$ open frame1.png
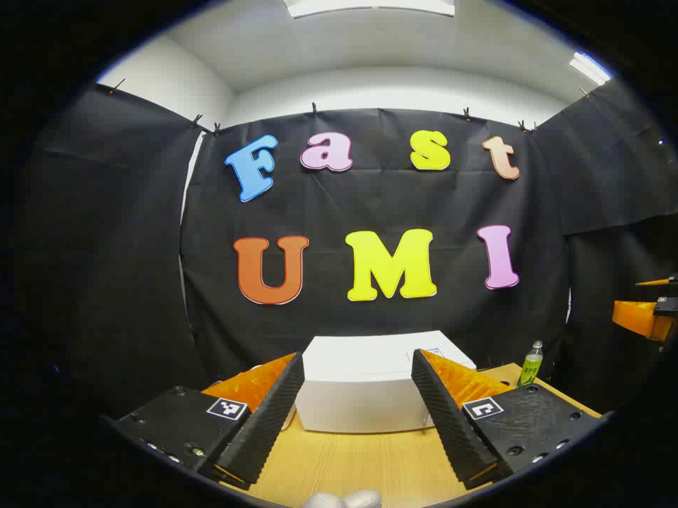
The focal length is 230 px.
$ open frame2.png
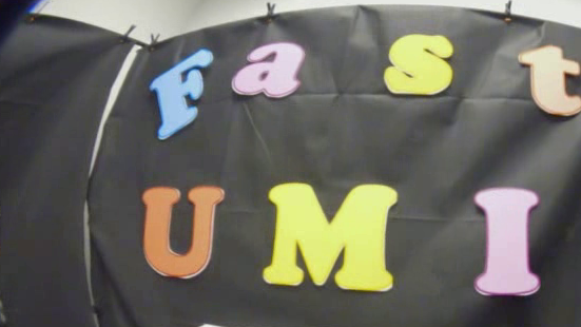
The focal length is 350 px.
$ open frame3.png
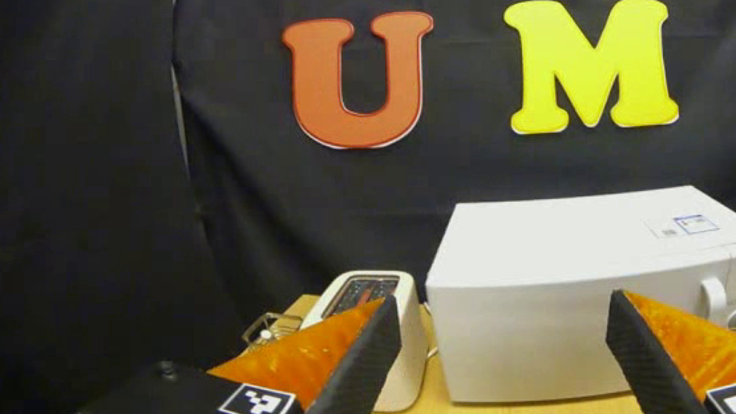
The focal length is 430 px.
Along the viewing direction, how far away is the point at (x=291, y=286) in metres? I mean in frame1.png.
0.82 meters
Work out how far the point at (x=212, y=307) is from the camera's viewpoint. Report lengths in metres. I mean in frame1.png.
0.77 meters
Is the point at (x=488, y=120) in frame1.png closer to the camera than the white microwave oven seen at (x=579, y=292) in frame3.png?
no
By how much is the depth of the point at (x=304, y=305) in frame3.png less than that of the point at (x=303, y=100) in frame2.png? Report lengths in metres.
0.17 meters
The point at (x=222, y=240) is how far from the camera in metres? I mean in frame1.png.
0.83 meters
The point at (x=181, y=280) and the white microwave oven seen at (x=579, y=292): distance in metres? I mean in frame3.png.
0.79 meters
